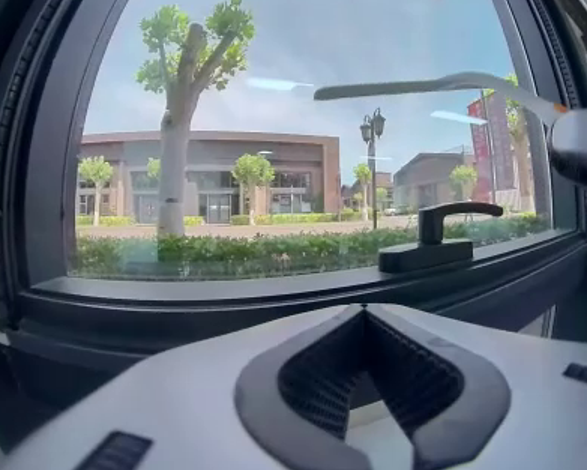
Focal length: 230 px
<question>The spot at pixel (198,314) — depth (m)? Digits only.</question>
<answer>0.161</answer>
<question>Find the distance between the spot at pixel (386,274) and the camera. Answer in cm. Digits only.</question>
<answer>19.7</answer>
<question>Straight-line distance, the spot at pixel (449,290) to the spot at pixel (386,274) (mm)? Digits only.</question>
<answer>63</answer>
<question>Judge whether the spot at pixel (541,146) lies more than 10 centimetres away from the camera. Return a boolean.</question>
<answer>true</answer>
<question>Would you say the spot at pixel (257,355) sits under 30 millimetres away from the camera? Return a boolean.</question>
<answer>false</answer>
